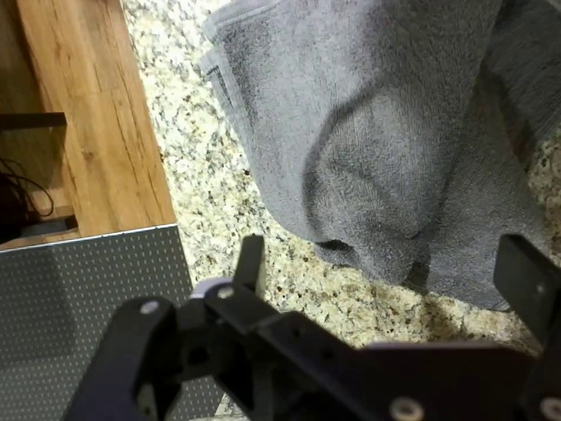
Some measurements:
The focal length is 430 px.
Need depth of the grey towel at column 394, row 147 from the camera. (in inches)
11.7
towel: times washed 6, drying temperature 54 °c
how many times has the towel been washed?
6 times
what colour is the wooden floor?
warm orangey brown
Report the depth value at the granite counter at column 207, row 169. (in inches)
16.3
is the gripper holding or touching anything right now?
no, the gripper doesn't appear to be holding anything.
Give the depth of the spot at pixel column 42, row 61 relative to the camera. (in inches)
50.3
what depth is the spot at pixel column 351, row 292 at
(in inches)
16.5
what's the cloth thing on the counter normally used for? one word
drying
